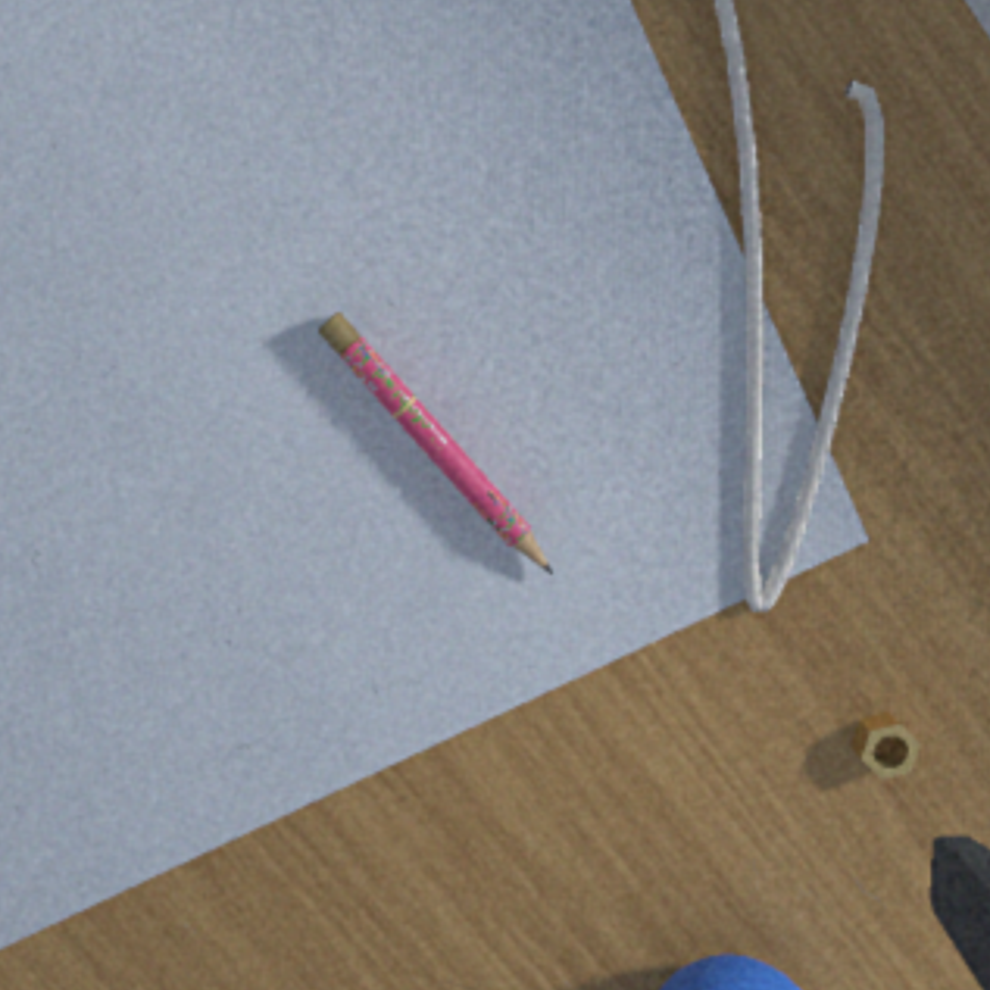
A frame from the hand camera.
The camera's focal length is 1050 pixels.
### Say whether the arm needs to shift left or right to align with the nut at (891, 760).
right

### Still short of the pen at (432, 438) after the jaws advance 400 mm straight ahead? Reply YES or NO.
NO

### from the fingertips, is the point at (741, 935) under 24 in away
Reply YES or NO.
YES

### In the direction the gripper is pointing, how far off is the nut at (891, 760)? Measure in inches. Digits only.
10.0

